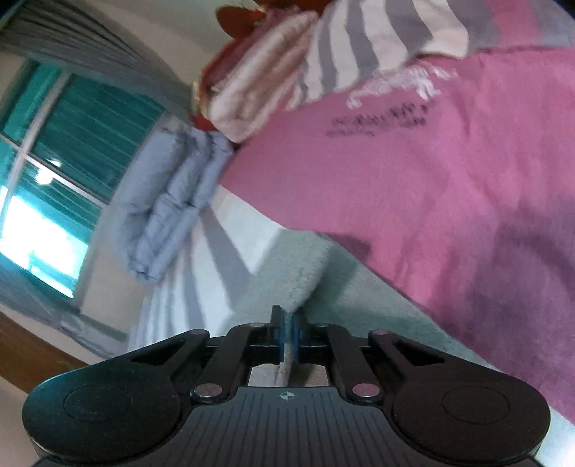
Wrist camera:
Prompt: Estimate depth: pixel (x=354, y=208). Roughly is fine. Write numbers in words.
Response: Eight inches

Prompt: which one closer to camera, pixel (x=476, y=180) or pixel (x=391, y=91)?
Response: Pixel (x=476, y=180)

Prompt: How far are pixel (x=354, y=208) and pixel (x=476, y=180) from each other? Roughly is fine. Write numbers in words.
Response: Four inches

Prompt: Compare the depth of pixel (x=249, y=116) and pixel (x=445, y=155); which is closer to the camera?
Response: Pixel (x=445, y=155)

